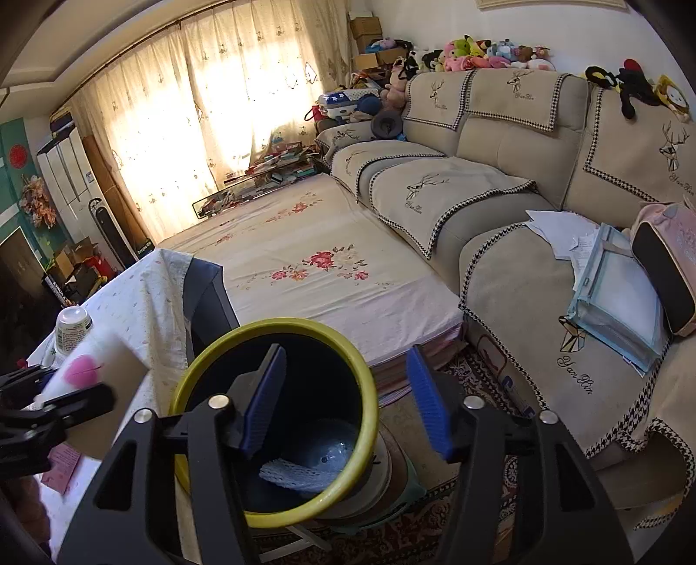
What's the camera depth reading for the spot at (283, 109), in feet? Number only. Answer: 7.1
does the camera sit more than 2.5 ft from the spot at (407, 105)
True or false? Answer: True
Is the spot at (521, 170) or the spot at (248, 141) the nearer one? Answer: spot at (521, 170)
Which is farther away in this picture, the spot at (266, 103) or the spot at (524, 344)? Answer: spot at (266, 103)
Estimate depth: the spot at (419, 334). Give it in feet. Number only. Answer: 2.6
